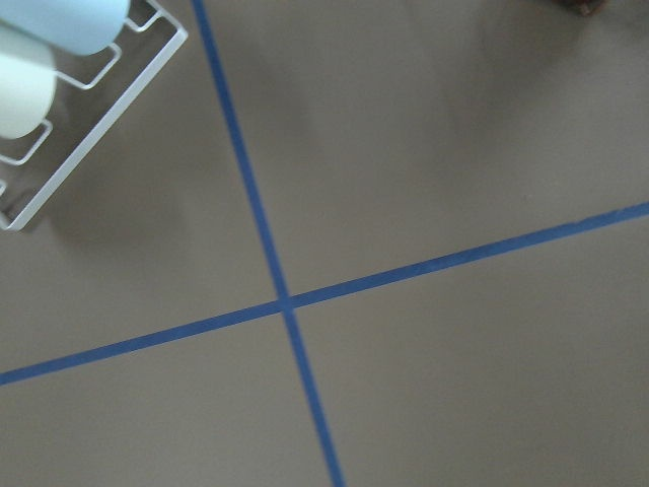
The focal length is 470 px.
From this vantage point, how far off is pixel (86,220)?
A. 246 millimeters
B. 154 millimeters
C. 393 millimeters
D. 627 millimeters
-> C
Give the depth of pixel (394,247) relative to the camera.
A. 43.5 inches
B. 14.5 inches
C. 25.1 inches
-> B
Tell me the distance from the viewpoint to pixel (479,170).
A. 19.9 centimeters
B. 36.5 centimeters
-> B
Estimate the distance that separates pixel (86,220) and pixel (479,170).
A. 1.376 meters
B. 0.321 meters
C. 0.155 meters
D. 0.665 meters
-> B
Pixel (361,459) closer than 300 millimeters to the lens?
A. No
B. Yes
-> A
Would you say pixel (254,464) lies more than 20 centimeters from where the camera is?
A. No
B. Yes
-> B
